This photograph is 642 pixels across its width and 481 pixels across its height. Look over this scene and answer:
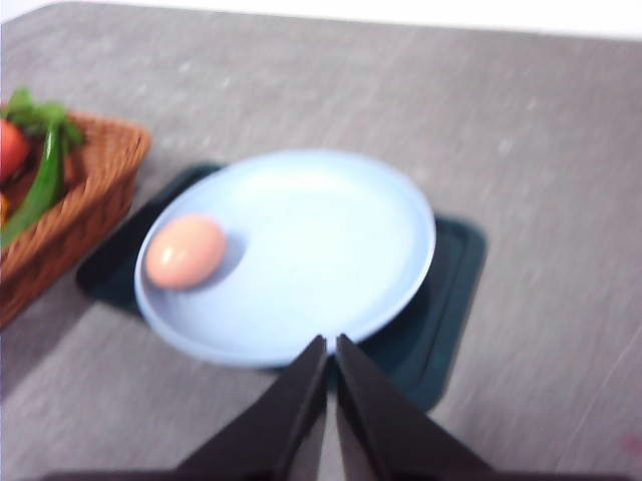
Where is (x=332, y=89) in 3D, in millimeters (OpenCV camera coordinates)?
(3, -169, 511)

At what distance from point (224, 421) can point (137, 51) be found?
1.841 feet

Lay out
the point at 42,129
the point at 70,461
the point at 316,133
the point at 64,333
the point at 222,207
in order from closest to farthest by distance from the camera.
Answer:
the point at 70,461, the point at 64,333, the point at 222,207, the point at 42,129, the point at 316,133

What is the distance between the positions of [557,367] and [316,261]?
16.1 cm

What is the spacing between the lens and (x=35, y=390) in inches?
10.72

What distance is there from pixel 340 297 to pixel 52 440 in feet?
0.59

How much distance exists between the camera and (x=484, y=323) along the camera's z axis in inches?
11.17

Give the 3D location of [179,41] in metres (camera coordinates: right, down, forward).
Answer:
(-0.213, -0.280, 0.644)

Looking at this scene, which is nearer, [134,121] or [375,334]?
[375,334]

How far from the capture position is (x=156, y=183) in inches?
16.17

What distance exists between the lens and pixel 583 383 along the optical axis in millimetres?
252

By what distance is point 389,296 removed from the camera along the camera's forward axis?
0.28 metres

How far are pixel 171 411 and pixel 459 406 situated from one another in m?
0.16

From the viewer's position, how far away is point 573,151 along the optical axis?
0.40m

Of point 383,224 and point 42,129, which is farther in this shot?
point 42,129

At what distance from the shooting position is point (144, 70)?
58.3cm

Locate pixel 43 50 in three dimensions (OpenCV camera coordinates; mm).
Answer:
(-416, -275, 661)

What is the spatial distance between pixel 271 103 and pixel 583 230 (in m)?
0.33

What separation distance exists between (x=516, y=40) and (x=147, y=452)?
0.58 m

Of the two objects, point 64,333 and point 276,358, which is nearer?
point 276,358

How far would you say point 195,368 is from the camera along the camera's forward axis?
27.5cm

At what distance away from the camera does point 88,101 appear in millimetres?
533

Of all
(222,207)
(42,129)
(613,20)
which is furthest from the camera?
(613,20)
